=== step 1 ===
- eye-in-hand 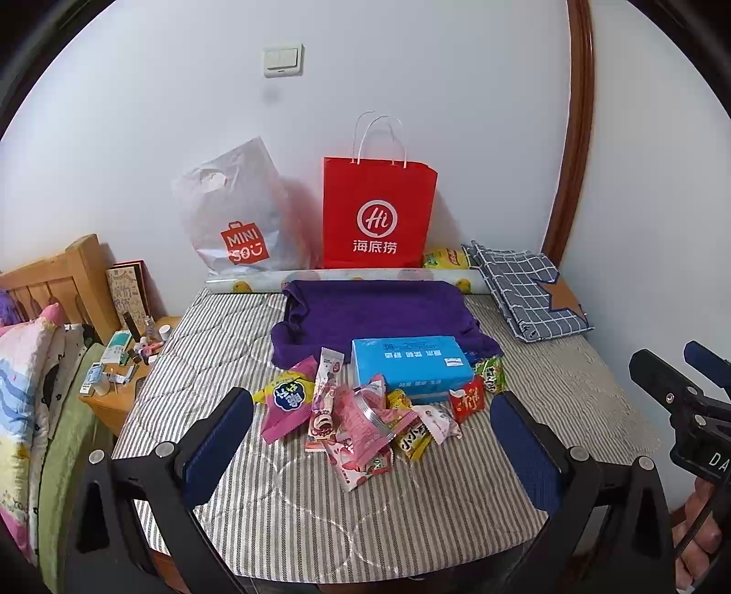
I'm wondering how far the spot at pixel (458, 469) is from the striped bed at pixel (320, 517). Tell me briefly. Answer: Roughly 16.8 cm in a straight line.
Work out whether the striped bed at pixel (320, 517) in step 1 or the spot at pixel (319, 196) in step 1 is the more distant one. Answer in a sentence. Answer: The spot at pixel (319, 196) in step 1 is further.
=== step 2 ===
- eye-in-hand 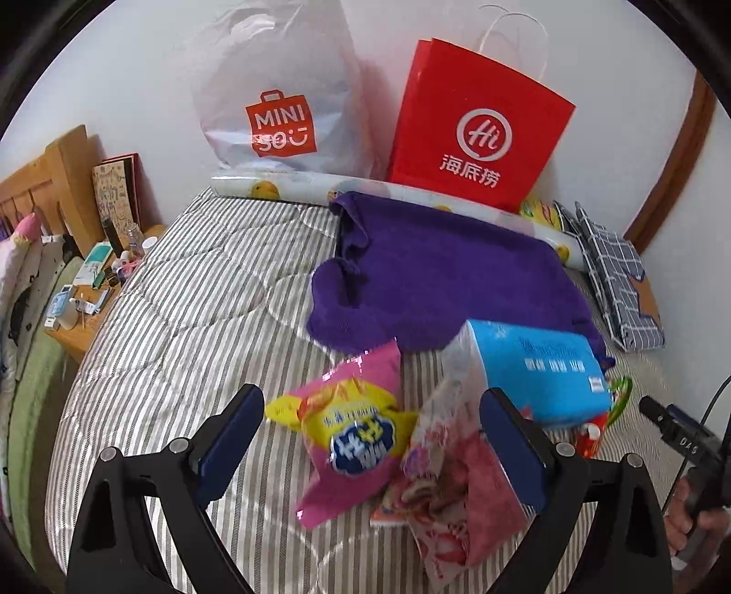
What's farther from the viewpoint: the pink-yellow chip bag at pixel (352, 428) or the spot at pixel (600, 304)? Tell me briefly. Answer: the spot at pixel (600, 304)
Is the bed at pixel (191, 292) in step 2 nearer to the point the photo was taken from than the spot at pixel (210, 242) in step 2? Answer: Yes
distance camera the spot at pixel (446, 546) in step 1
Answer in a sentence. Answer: The spot at pixel (446, 546) in step 1 sits about 20.4 cm away.
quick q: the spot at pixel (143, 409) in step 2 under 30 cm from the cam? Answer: Yes
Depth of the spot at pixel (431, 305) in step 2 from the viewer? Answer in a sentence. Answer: The spot at pixel (431, 305) in step 2 sits about 28.4 cm away.
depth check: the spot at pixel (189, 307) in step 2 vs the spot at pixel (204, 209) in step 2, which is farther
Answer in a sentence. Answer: It would be the spot at pixel (204, 209) in step 2.
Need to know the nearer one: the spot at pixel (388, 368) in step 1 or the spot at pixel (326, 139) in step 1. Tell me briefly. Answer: The spot at pixel (388, 368) in step 1, it seems.
